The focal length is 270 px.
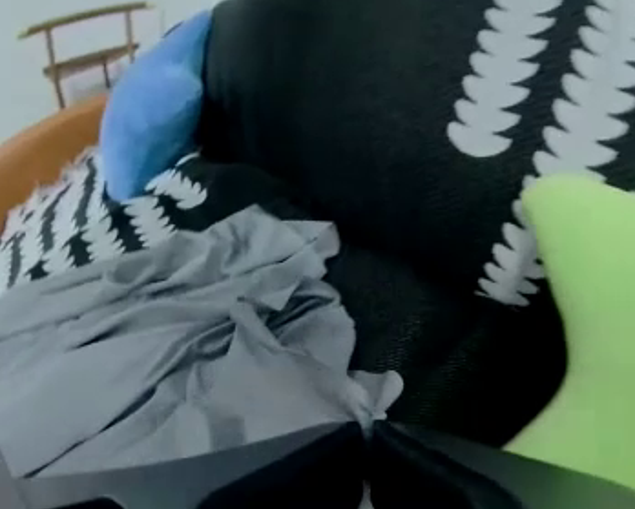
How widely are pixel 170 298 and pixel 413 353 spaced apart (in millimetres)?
203

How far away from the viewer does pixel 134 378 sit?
0.567 feet

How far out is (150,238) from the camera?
322 mm

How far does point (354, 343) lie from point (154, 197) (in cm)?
33.8

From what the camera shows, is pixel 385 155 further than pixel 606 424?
Yes

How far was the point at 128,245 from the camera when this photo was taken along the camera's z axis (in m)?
0.31

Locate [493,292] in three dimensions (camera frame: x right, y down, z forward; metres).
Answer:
(0.140, 0.029, 0.189)

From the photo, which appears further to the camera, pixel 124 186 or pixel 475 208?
pixel 124 186

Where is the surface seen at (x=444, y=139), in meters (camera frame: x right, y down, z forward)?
(0.091, -0.088, 0.183)

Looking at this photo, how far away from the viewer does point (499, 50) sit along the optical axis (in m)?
0.14

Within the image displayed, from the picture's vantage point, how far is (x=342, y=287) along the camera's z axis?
0.763 ft

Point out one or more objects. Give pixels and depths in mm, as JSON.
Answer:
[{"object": "blue cushion", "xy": [152, 117], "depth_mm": 358}]

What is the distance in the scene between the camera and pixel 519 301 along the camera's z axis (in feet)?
0.57

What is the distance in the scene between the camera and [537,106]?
12.8cm

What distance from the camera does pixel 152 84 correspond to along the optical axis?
344 millimetres

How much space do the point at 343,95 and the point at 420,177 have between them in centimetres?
11.0

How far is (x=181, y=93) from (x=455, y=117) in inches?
13.12

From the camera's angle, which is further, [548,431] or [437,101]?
[437,101]
